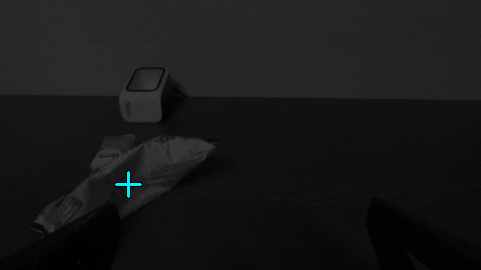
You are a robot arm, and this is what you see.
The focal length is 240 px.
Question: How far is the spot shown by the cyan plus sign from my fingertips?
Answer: 22.8 cm in a straight line.

